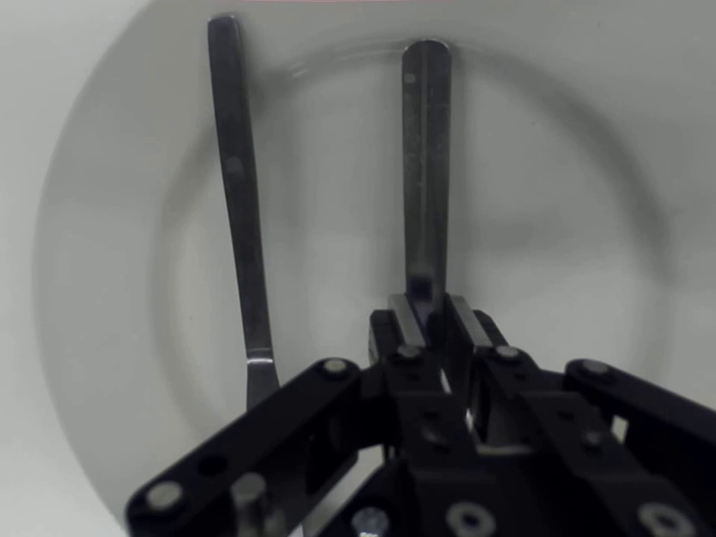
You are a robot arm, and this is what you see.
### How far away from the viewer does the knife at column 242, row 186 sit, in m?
0.170 meters

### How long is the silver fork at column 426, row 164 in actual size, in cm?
8.9 centimeters

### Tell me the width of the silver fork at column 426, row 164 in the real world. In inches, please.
0.6 inches

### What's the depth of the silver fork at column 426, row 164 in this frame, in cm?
16.6 centimeters

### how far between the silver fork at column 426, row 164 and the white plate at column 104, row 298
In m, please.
0.125 meters

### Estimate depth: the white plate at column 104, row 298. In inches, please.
7.4 inches

